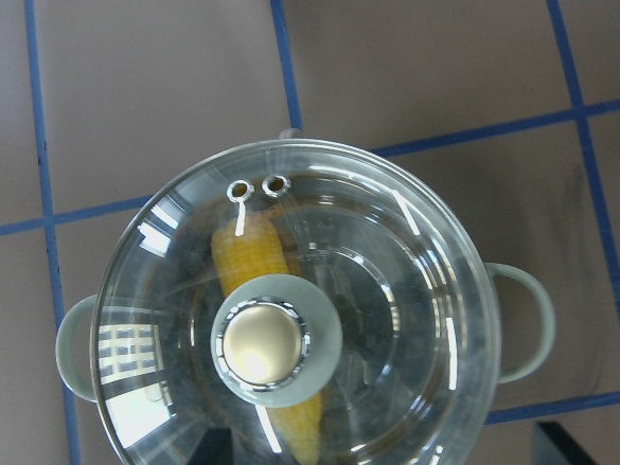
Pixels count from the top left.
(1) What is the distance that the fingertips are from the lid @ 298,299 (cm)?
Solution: approximately 10.4cm
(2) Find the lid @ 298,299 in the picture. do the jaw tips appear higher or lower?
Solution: lower
